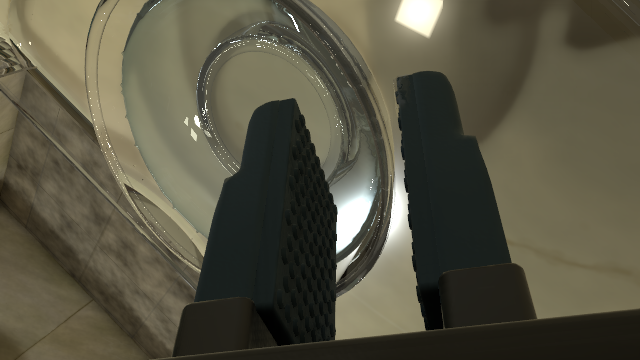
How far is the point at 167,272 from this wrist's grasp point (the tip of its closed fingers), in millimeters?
1792

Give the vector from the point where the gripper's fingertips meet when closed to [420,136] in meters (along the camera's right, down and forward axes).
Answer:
(0.008, -0.001, -0.030)

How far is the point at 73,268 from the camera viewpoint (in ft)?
7.08

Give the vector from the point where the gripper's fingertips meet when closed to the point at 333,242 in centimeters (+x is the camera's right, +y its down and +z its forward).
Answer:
(-0.7, 2.1, 0.0)

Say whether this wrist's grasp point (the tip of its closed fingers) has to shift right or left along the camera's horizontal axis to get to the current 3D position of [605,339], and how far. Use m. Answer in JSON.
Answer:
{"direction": "right", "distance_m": 0.020}

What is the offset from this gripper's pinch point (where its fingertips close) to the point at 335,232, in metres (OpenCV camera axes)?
(-0.006, 0.019, 0.004)

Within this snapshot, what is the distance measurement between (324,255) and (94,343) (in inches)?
87.92

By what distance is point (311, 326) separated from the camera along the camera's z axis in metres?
0.10

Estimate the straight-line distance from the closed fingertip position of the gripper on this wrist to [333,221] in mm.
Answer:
19

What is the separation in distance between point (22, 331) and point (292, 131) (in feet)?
7.31

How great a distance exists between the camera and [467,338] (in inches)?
2.53

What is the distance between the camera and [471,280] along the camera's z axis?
0.247 feet

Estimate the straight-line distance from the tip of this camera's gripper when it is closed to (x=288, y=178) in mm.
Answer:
32

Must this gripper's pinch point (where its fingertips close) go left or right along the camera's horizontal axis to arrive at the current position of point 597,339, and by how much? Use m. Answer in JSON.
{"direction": "right", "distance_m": 0.020}

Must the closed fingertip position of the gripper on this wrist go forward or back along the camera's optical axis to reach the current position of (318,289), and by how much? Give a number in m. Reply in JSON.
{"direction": "back", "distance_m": 0.019}

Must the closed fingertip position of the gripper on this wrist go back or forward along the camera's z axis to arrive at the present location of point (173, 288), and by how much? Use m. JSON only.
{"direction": "forward", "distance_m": 1.720}

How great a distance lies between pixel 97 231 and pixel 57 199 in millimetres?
193

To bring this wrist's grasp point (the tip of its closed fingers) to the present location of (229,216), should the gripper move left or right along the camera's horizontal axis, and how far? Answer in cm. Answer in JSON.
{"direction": "left", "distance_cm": 2.6}

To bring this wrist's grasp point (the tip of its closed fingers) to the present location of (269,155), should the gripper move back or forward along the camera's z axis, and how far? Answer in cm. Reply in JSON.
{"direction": "back", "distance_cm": 2.3}

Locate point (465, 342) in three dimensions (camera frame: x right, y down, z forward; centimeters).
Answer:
(1.7, 1.8, 6.4)
